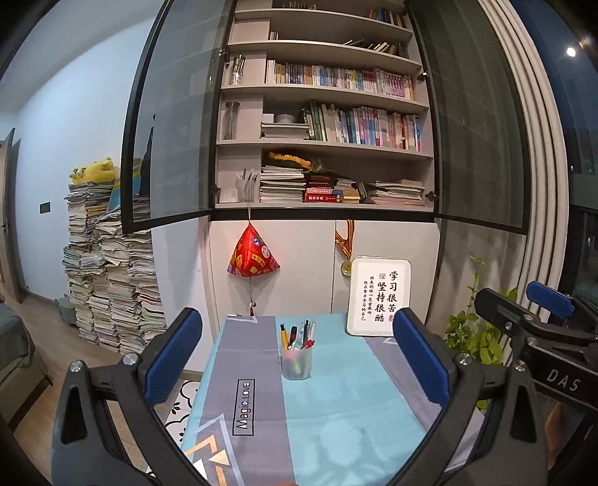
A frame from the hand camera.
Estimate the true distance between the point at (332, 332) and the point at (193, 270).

approx. 59.6 centimeters

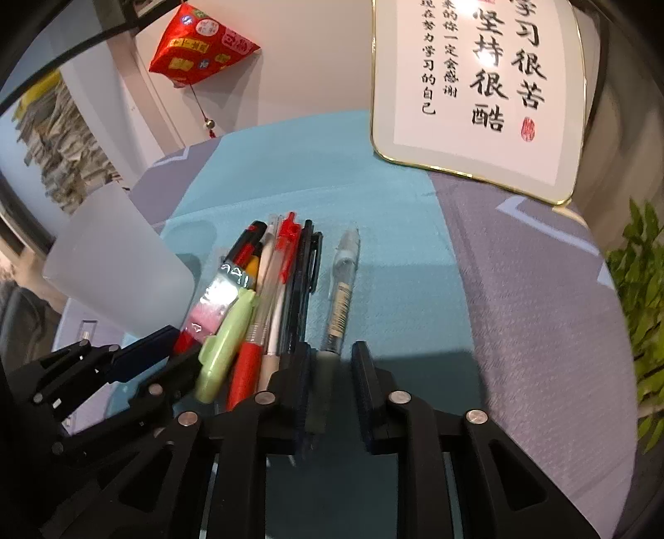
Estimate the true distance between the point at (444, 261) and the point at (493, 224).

approx. 5.6 centimeters

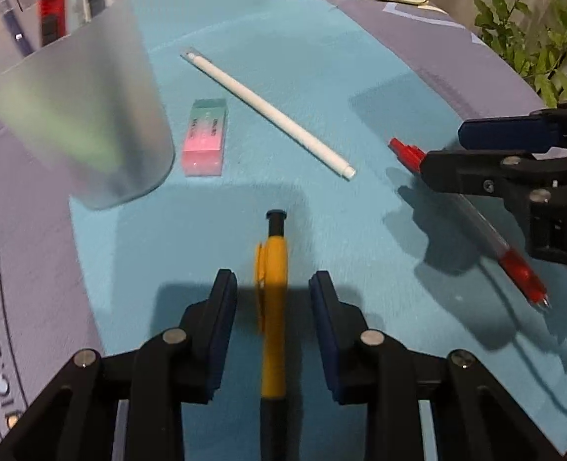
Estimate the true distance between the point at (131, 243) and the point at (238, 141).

approx. 7.9 centimeters

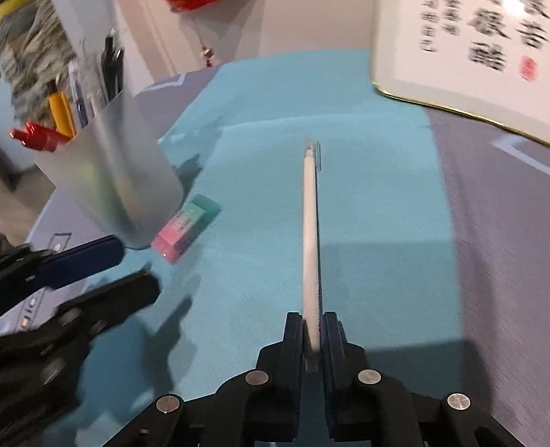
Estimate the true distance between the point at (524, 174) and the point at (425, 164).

approx. 7.8 centimeters

